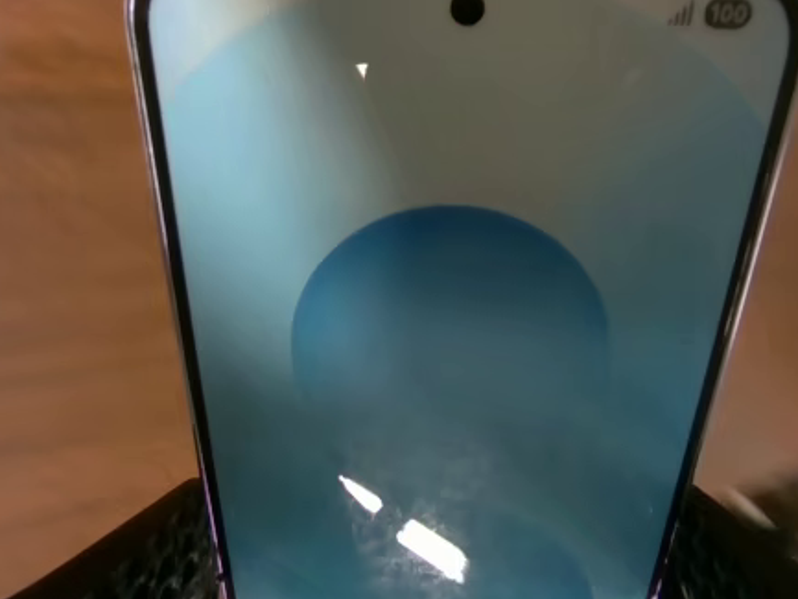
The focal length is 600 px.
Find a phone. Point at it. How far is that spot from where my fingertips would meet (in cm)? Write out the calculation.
Where the fingertips would meet: pixel (435, 511), depth ≈ 9.5 cm
Phone: pixel (467, 144), depth ≈ 6.6 cm
Forward = object depth - fingertip depth = 6.6 - 9.5 = -2.9 cm
Right of the fingertips ≈ 0.4 cm
Down from the fingertips ≈ -5.1 cm
Total distance = √(forward² + right² + down²) = √((-2.9)² + 0.4² + (-5.1)²) = 5.9 cm
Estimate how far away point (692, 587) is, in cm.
8.0
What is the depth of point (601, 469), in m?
0.083
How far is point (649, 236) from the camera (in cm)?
7.0
